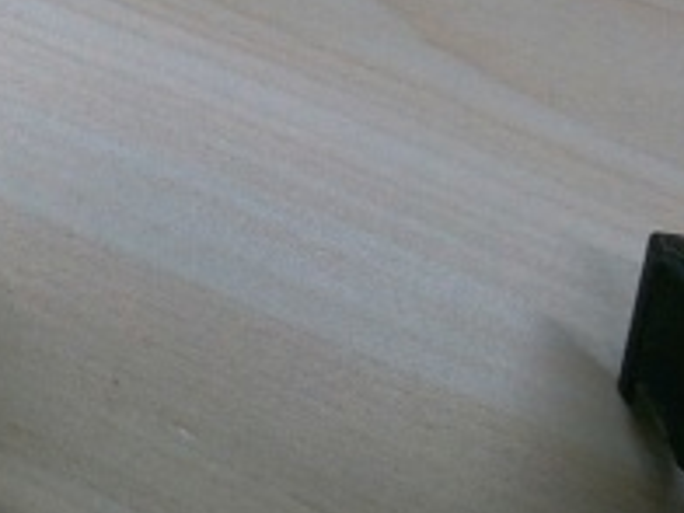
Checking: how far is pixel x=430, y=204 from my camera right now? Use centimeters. 11.5
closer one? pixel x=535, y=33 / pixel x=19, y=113 pixel x=19, y=113
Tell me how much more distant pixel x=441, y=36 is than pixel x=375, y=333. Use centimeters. 2.2
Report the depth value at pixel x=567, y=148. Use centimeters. 12.2
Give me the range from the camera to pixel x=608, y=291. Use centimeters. 11.4
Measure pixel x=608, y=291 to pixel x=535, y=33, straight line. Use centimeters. 4.5
